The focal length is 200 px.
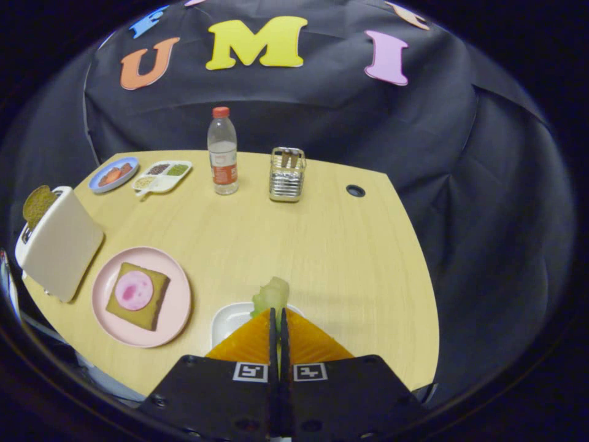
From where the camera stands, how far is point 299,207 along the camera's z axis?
451 millimetres

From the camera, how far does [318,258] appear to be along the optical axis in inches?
13.69

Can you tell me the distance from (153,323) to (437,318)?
48.2cm

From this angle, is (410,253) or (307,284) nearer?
(307,284)

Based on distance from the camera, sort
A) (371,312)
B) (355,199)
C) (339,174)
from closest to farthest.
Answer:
1. (371,312)
2. (355,199)
3. (339,174)

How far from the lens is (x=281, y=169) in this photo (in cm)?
39.2

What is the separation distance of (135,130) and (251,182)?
69.8 centimetres

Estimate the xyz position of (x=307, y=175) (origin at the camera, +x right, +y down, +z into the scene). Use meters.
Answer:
(0.037, -0.150, 0.560)

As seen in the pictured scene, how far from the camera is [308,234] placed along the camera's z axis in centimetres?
39.0

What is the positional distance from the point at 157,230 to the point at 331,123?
69.1cm

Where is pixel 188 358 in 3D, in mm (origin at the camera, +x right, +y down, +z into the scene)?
(-46, 71, 56)

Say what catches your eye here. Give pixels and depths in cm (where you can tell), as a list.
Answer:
- blue dish [114,175]
- water bottle [223,153]
- white tray [228,320]: 23.9 cm
- pale wooden table [317,246]: 36.9 cm
- divided snack tray [162,175]: 46.0 cm
- pink plate [176,306]: 23.1 cm

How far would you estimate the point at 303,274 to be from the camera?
1.049 ft

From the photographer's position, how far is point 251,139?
70.3 cm

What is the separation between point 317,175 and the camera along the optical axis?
1.866 feet

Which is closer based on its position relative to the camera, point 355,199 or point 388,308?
point 388,308

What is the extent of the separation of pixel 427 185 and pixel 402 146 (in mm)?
254

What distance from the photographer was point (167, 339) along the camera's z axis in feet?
0.586
